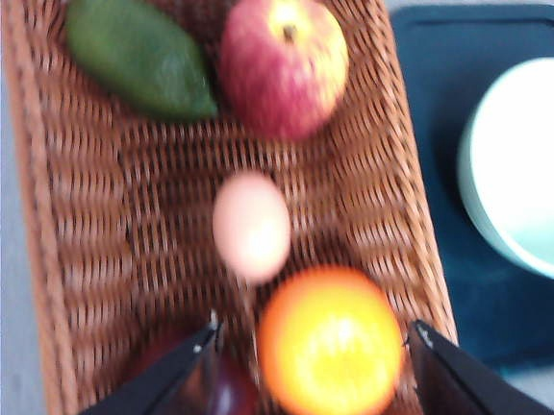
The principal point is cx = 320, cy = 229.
<question>xyz of the egg relative to the camera, in inches, axes x right, y down, z forward.</question>
<answer>(-1.4, -0.2, 9.2)</answer>
<question>If the camera's axes are x right, y down, z forward, what are the coordinates of the red-yellow apple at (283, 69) relative to the camera, in inches?</question>
<answer>(-0.7, -3.1, 8.5)</answer>
<question>Using a camera-centered coordinate system with x right, y down, z forward, where is the green avocado, in inches?</question>
<answer>(-3.8, -3.6, 8.5)</answer>
